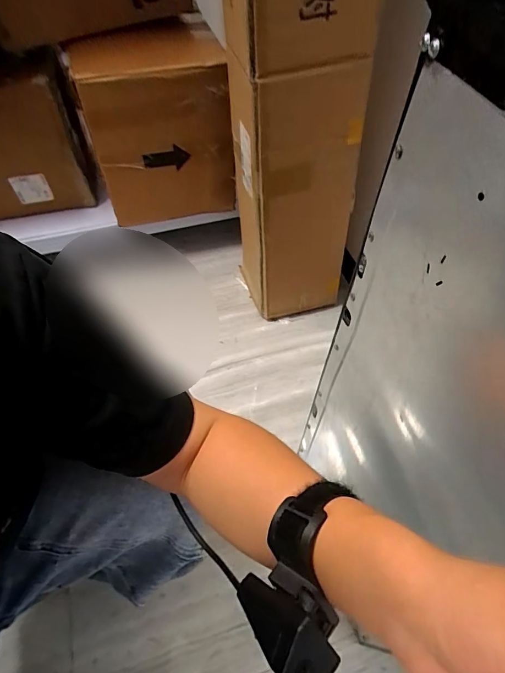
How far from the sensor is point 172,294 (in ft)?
3.45

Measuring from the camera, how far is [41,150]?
90.1 centimetres

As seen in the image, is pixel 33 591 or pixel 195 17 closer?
pixel 33 591

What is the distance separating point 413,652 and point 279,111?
2.309ft

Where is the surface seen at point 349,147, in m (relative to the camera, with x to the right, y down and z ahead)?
(0.175, -0.342, 0.699)

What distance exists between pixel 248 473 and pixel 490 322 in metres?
0.18

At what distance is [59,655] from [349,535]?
0.67 meters

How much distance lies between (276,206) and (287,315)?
1.068 feet

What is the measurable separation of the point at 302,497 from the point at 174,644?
1.876 ft

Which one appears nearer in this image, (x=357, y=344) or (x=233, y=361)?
(x=357, y=344)

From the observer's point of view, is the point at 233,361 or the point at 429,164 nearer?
the point at 429,164

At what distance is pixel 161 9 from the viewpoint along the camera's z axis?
2.626 ft

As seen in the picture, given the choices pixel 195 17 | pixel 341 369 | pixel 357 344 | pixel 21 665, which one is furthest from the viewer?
pixel 195 17

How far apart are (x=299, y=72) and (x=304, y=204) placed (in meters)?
0.21

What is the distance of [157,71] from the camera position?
2.445 ft

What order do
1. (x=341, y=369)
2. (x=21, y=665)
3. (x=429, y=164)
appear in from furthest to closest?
(x=21, y=665), (x=341, y=369), (x=429, y=164)

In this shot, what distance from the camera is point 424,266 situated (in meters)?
0.25

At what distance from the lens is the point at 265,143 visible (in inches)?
25.56

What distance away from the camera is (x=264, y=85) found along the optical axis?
1.973 ft

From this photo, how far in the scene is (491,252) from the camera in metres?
0.20

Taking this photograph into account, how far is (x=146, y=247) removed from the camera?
111.7cm

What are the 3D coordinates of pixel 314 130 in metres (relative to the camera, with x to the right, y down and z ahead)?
(0.109, -0.363, 0.679)

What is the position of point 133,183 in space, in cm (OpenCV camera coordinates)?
(-31.6, -40.8, 103.3)
